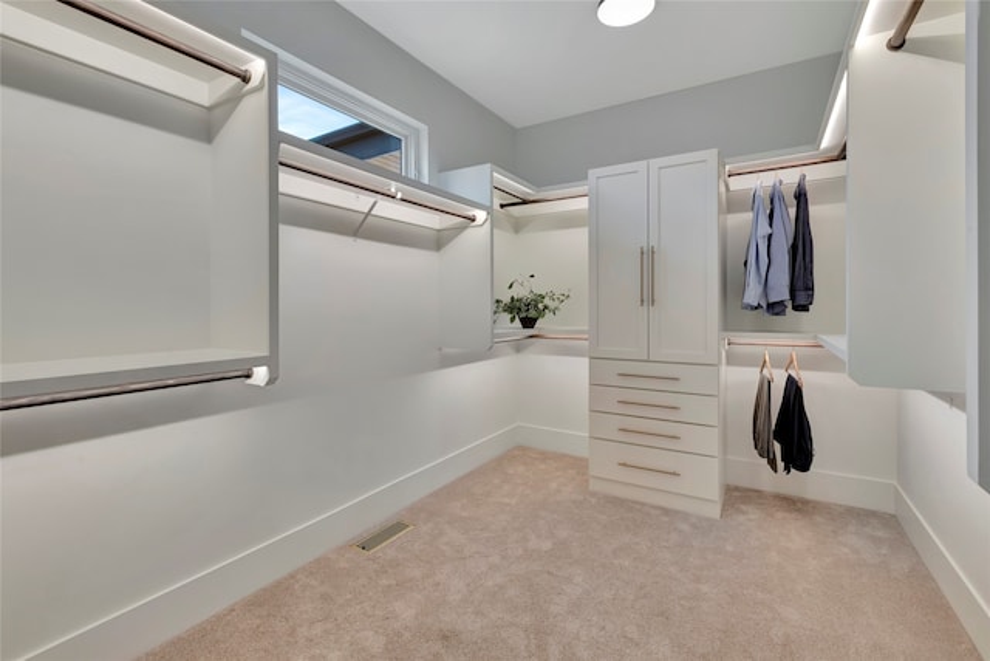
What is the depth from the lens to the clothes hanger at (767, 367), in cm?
284.0
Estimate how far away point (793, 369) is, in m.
2.783
